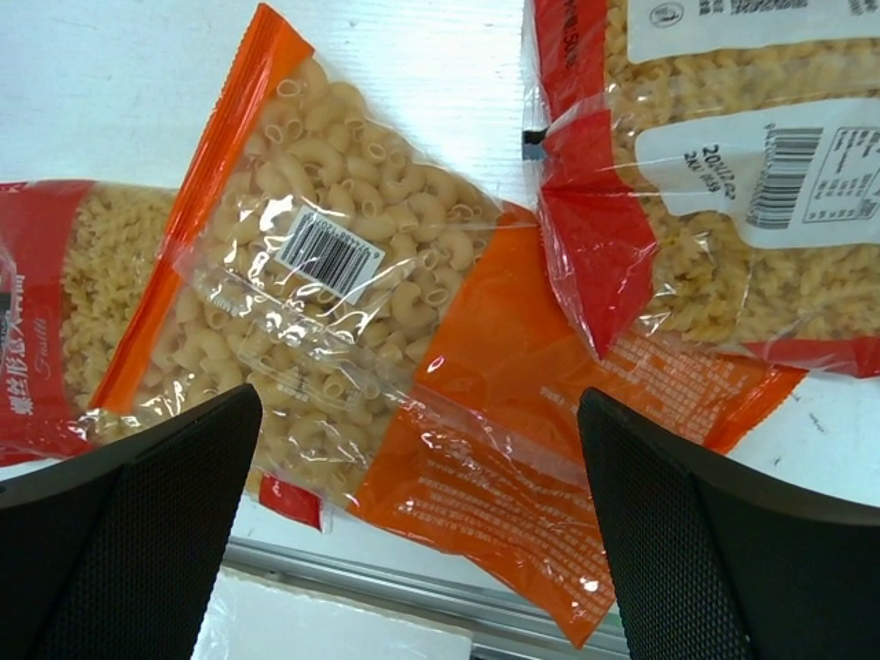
Q: How far in the gripper's pointing direction does the orange bag located at column 475, row 475 lie beyond the fingertips, in cm? Leave out the unit.
A: 2.6
Q: Along the gripper's pointing direction, how far is the fingertip plane from the top red bag located at column 710, row 191, in cm? Leave out the unit.
A: 7.5
Q: Is the gripper more to the left than the top red bag located at column 710, row 191 is?
A: yes
Q: left or right to line up w/ the orange bag located at column 475, row 475?
A: right
